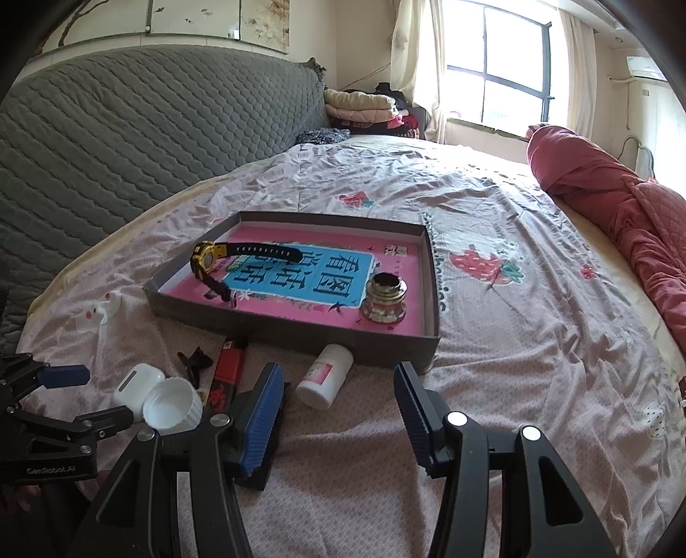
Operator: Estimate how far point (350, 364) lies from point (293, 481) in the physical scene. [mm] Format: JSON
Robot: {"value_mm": 97}
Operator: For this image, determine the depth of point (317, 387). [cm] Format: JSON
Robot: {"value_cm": 16.6}
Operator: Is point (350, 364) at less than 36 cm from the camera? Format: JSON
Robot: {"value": true}
